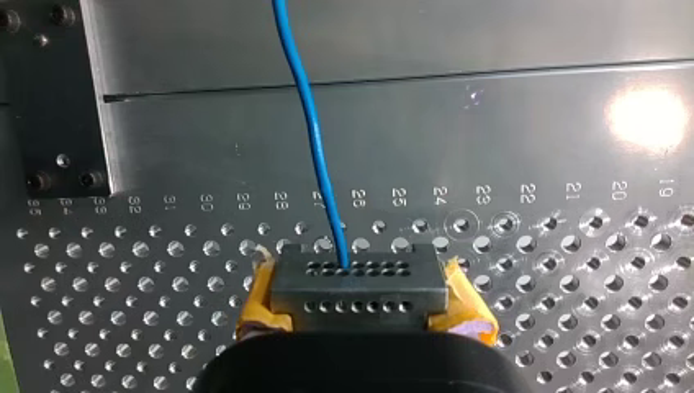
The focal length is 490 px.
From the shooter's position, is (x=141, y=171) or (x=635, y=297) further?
(x=141, y=171)

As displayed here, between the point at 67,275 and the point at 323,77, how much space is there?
18.2cm

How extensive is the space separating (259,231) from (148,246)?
0.063 metres

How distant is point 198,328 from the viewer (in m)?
0.274

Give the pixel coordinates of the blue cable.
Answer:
(313, 125)

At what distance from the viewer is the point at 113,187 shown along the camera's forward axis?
0.259 m

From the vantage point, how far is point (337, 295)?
120 mm

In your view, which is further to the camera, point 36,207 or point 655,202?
point 36,207

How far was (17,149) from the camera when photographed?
0.265 metres

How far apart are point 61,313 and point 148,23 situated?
0.170 m

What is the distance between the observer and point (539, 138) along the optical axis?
0.743ft

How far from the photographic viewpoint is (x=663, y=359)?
241 mm

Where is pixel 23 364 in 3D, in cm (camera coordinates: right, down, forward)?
(-19.5, 9.2, 29.6)

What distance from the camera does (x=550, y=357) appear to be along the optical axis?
0.817ft

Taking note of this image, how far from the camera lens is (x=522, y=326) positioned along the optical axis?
0.248 metres

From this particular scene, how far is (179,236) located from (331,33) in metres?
0.131

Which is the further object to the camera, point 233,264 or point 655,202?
point 233,264

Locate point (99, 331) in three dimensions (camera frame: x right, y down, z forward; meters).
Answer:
(-0.143, 0.069, 0.284)
